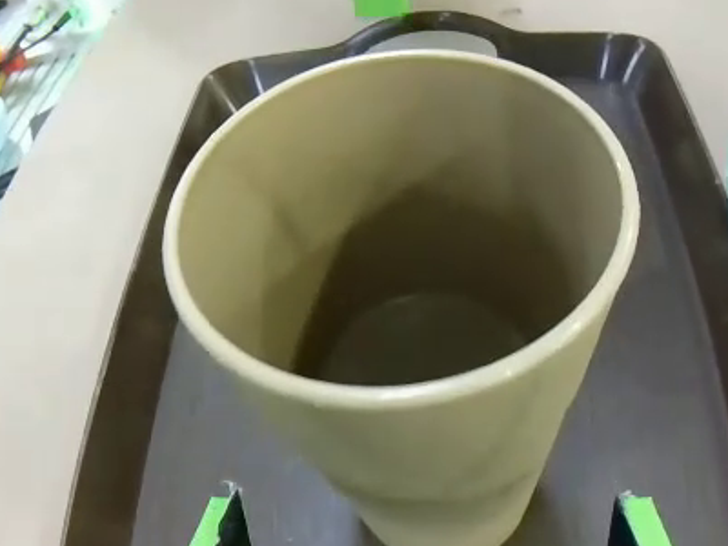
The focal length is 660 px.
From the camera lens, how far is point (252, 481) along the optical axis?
0.842 ft

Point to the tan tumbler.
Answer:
(404, 290)

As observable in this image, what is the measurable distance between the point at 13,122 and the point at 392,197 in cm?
76.3

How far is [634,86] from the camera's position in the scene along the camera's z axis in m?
0.367

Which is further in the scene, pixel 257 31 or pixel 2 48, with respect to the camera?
pixel 2 48

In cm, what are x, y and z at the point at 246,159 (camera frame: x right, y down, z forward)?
(-2.6, -2.5, 14.3)

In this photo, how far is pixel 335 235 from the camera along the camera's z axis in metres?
0.176

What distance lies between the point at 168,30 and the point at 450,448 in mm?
508

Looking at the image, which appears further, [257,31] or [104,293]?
[257,31]

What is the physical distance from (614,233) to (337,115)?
0.071 m

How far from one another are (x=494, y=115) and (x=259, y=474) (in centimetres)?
17.8

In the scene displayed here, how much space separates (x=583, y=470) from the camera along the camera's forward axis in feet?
0.768

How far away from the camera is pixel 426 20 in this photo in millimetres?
388

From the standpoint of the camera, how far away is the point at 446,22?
1.269 ft

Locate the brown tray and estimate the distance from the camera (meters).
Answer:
[687,419], 0.239 meters

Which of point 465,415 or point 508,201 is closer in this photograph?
point 465,415

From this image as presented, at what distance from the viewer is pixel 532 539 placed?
0.221 metres

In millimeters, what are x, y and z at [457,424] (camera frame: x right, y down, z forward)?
(15, 24, 101)

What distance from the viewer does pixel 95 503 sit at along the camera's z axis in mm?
244
